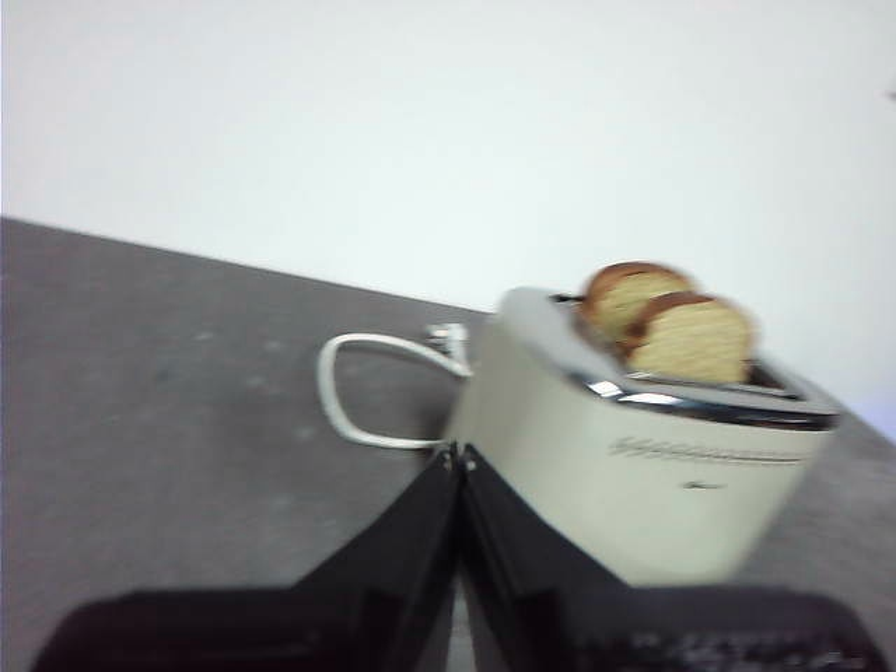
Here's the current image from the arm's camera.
Input: left or right of the gripper, the bread at (689, 340)? Use a full sentence.
Output: Horizontally, the bread at (689, 340) is offset from the gripper to the right.
Input: Measured only along the gripper's pointing direction, how far away from the fingertips is the bread at (689, 340)? Use a full sentence.
Output: Along the tool axis, the bread at (689, 340) sits beyond the tool tip by 27.9 centimeters.
